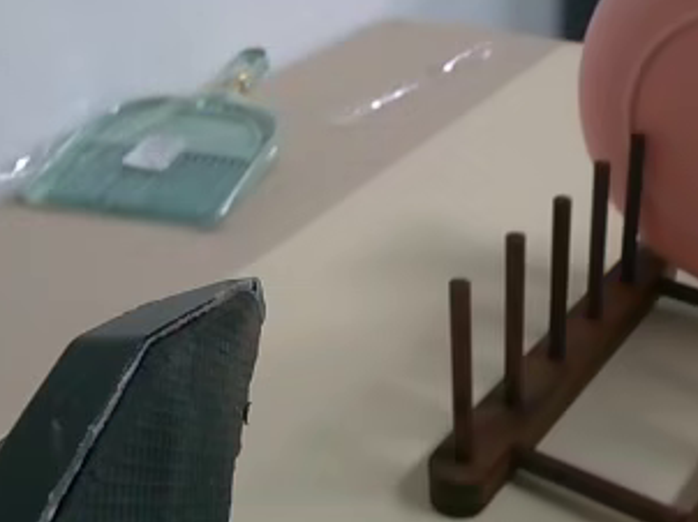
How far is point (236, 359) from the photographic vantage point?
9.8 cm

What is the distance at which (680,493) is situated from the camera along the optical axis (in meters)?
0.331

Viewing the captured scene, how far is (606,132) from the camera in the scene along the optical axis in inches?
16.31

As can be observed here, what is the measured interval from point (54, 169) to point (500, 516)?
397 mm

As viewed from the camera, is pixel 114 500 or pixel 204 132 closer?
pixel 114 500

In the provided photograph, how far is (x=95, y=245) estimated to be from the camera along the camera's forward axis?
1.797 feet

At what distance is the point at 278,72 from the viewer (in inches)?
30.84

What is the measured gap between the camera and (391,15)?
2.983 feet

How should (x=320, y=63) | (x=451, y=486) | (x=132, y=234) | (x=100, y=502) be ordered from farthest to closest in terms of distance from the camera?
(x=320, y=63) > (x=132, y=234) > (x=451, y=486) > (x=100, y=502)

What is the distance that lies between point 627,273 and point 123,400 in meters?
0.383

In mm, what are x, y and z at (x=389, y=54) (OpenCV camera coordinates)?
(37, -184, 809)

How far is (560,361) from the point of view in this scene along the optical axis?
383mm

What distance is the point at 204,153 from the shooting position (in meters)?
0.606

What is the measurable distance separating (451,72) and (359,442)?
0.455m

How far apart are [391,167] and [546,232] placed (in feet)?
0.443

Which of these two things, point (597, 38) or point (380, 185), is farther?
point (380, 185)

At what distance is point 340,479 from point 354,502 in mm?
14

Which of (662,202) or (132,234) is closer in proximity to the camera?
(662,202)

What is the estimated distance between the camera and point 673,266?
0.445 metres

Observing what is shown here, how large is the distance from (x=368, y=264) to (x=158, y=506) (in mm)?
421

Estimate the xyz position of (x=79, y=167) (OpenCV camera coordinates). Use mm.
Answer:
(-168, -60, 609)

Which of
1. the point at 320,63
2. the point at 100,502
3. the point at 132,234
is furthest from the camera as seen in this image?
the point at 320,63

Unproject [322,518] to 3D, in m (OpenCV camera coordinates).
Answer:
(-0.009, 0.094, 0.342)
